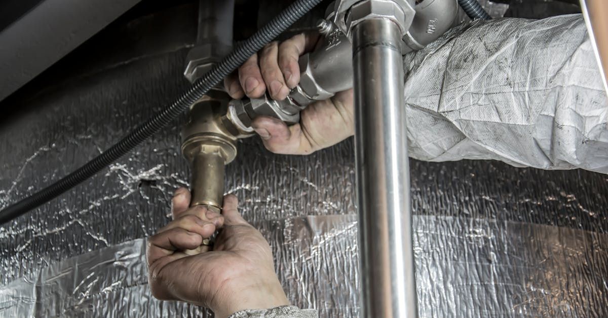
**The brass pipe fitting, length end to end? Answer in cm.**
13.5

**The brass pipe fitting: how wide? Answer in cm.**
6.2

